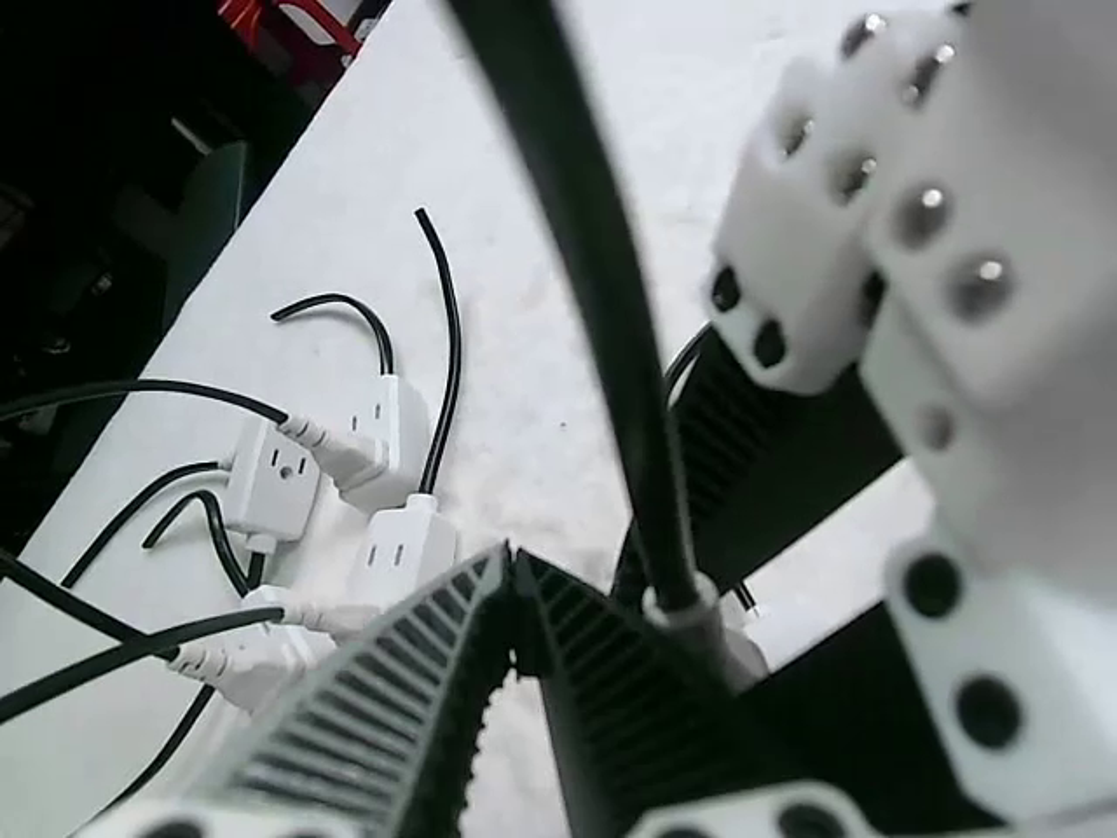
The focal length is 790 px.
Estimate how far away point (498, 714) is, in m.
0.240
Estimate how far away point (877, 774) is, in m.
0.081
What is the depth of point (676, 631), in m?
0.103
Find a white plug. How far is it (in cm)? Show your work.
Location: (273, 479)
Edge pixels: (229, 476), (313, 499)
Span in pixels = √((313 - 229)² + (499 - 476)²) = 87 px
True span ≈ 3.3 cm
Distance = focal length × true span / span in pixels = 790 × 3.3 / 87 = 30.0 cm
